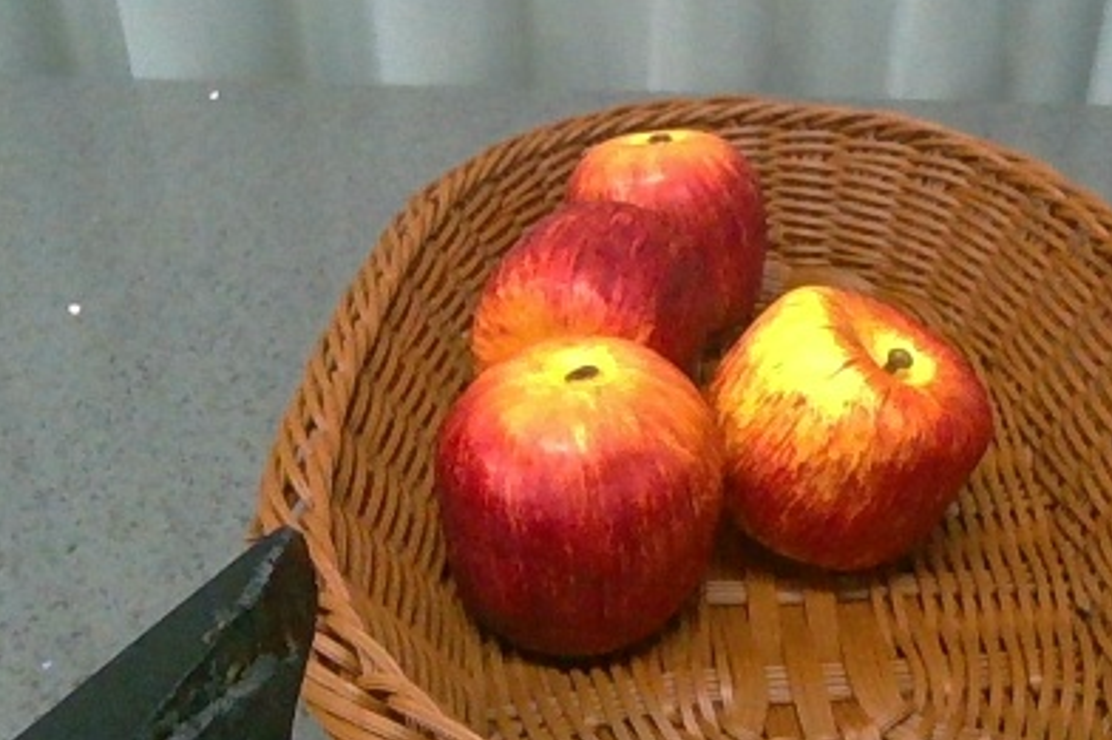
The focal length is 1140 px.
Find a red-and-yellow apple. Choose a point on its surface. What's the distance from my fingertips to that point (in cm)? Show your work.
Where the fingertips would meet: at (767, 546), depth ≈ 10.2 cm
Red-and-yellow apple: at (577, 455), depth ≈ 23.8 cm
Ahead = object depth - fingertip depth = 23.8 - 10.2 = 13.6 cm
Right of the fingertips ≈ -2.8 cm
Down from the fingertips ≈ 0.9 cm
Total distance = sqrt(ahead^2 + right^2 + down^2) = sqrt(13.6^2 + (-2.8)^2 + 0.9^2) = 13.9 cm
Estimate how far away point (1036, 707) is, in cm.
25.3
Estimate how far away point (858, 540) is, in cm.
27.1
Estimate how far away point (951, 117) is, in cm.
64.0
